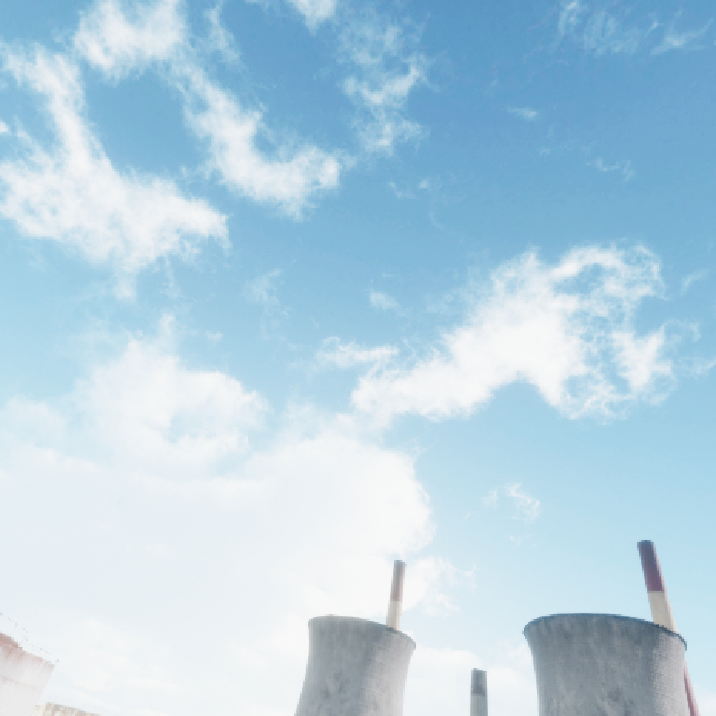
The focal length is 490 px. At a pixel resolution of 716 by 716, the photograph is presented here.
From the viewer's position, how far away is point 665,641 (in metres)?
78.2

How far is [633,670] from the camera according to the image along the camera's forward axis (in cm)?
7438

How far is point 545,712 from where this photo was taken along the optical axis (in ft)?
253

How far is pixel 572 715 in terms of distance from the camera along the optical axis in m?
73.0

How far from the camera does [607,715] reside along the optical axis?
70.9m

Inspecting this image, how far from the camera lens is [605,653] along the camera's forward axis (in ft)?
250

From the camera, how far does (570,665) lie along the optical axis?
7749 cm
